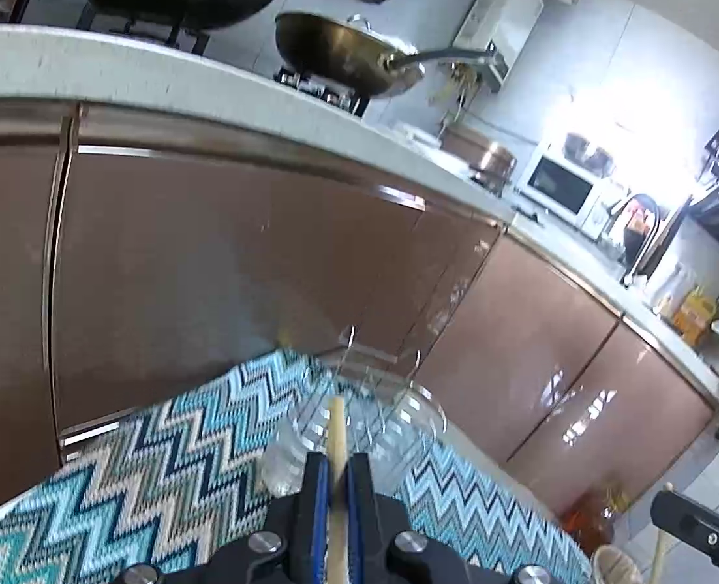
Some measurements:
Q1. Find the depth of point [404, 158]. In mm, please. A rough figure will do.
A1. Around 528 mm.

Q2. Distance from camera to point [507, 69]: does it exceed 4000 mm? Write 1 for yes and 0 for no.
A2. 0

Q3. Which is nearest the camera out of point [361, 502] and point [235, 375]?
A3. Point [361, 502].

